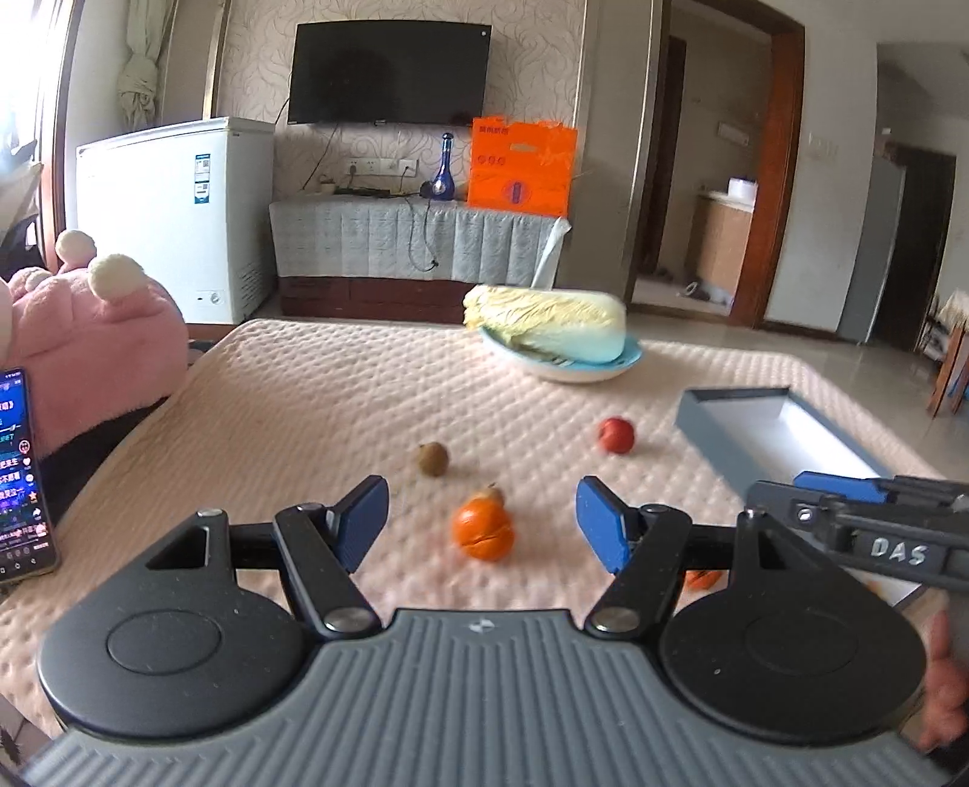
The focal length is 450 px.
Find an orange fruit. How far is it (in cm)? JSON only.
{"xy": [482, 532], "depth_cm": 26.0}
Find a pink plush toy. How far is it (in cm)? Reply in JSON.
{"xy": [97, 339], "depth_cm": 27.8}
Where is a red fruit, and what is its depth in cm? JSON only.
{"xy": [616, 434], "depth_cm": 38.2}
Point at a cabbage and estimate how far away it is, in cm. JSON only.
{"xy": [545, 327], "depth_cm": 52.4}
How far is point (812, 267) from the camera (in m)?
2.349
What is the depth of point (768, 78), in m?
2.729
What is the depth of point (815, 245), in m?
2.277
